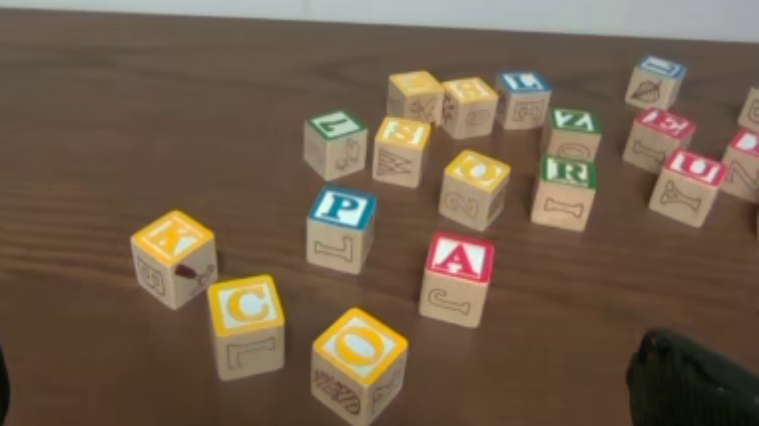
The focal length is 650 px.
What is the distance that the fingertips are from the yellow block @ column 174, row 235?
23.2 centimetres
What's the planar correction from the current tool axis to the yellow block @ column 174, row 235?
left: 6.8 centimetres, down: 11.0 centimetres
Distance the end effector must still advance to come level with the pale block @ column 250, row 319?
14.2 centimetres
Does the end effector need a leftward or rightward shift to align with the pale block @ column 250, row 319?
left
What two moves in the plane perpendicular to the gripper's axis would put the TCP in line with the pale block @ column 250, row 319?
left: 2.6 centimetres, down: 11.8 centimetres
